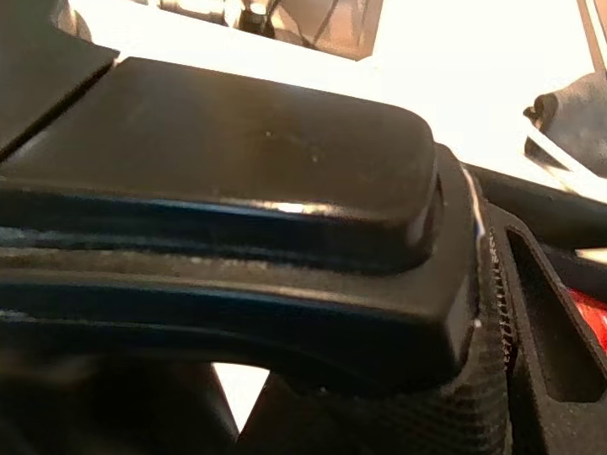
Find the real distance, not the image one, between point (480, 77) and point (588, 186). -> 17.0 cm
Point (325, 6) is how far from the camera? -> 146.7 cm
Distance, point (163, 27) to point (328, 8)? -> 102.3 cm
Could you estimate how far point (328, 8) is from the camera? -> 145.2 cm
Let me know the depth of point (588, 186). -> 40.2 cm
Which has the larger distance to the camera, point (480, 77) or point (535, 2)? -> point (535, 2)
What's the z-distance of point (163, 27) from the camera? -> 52.8 cm
